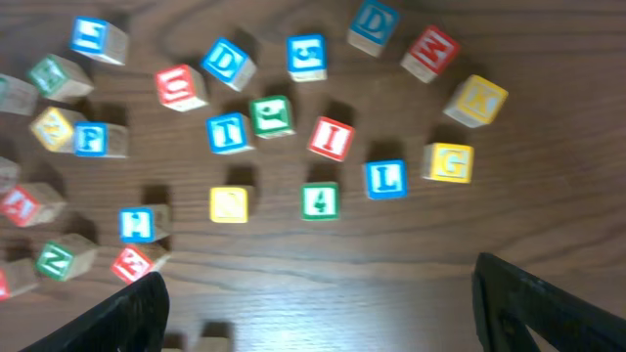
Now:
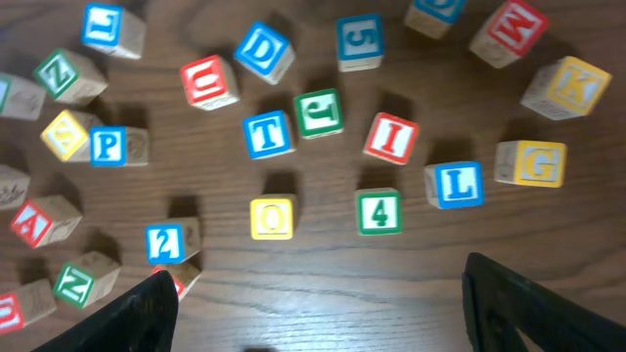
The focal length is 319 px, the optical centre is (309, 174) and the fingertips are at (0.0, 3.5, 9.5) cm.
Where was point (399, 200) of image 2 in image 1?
[337, 192]
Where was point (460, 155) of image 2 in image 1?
[393, 155]
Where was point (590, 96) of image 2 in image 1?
[490, 108]
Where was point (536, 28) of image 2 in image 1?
[449, 52]
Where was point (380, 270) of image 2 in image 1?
[325, 253]
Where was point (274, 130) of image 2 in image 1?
[233, 129]
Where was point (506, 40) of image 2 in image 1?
[425, 60]
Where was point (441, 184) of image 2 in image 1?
[371, 178]
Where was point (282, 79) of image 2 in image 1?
[245, 86]
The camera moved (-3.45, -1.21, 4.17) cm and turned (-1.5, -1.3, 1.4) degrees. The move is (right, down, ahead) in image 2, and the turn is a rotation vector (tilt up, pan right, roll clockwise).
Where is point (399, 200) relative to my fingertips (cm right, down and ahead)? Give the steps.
Match in image 1: (337, 192)
Lens distortion: small
Corrected for the turn = (337, 192) rotated by (1.5, 1.3, -1.4) degrees = (345, 183)
Parallax in x = 345 − 399 = -54 px
Pixels from centre = 345 − 309 = 36 px
Depth = (focal length × move right − pixels from centre × move ahead) ÷ parallax = (319 × (-3.45) − 36 × 4.17) ÷ (-54) = (-1100.55 − 150.12) ÷ (-54) = -1250.67 ÷ (-54) = 23.2 cm
Right of the camera = (x − centre x) × depth ÷ focal length = (399 − 309) × 23.2 ÷ 319 = 6.5 cm
Down from the camera = (y − centre y) × depth ÷ focal length = (200 − 174) × 23.2 ÷ 319 = 1.9 cm
From the fingertips = (right, down, depth) − fingertips = (6.5, 1.9, 23.2) − (0.0, 3.5, 9.5) = (6.5, -1.6, 13.7) cm
Is that point where the fingertips would close? no
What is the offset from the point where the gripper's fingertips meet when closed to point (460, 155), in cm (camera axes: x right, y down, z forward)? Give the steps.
Match in image 1: (393, 155)
Lens distortion: small
Corrected for the turn = (393, 155) rotated by (1.5, 1.3, -1.4) degrees = (400, 144)
Parallax in x = 400 − 460 = -60 px
Pixels from centre = 400 − 309 = 91 px
Depth = (focal length × move right − pixels from centre × move ahead) ÷ parallax = (319 × (-3.45) − 91 × 4.17) ÷ (-60) = (-1100.55 − 379.47) ÷ (-60) = -1480.02 ÷ (-60) = 24.7 cm
Right of the camera = (x − centre x) × depth ÷ focal length = (460 − 309) × 24.7 ÷ 319 = 11.7 cm
Down from the camera = (y − centre y) × depth ÷ focal length = (155 − 174) × 24.7 ÷ 319 = -1.5 cm
From the fingertips = (right, down, depth) − fingertips = (11.7, -1.5, 24.7) − (0.0, 3.5, 9.5) = (11.7, -5.0, 15.2) cm
Is that point where the fingertips would close? no
